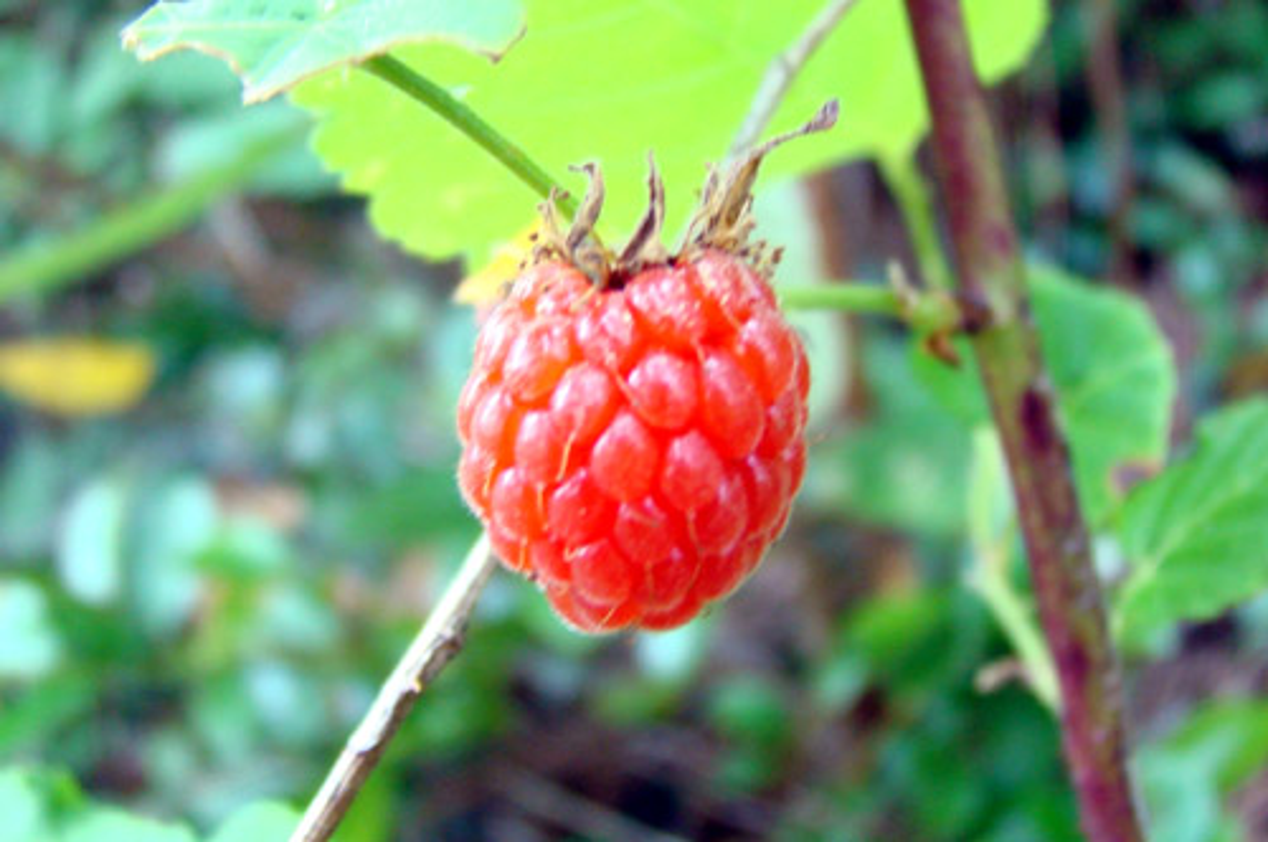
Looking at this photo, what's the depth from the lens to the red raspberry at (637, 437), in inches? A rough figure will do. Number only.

3

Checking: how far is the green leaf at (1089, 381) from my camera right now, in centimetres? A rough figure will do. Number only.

13

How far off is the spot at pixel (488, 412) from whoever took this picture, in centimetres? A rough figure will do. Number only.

9

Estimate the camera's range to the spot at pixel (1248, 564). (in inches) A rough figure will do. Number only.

5

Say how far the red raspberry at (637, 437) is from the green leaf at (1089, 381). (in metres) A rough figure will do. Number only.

0.05

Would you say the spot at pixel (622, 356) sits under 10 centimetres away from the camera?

yes

